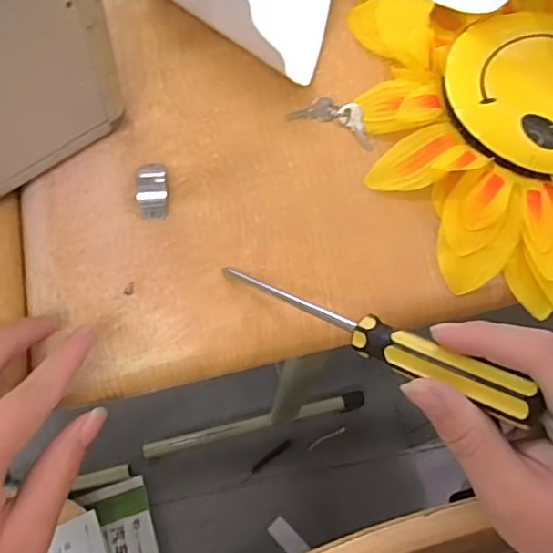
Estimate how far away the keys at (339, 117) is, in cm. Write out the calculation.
Endpoints: (286, 115), (372, 148)
True size: about 6.0 cm
Apparent size = sqrt((372 - 286)^2 + (148 - 115)^2) = 92 px
Focal length: about 580 px
Depth = focal length * true size / apparent size = 580 * 6.0 / 92 = 37.8 cm
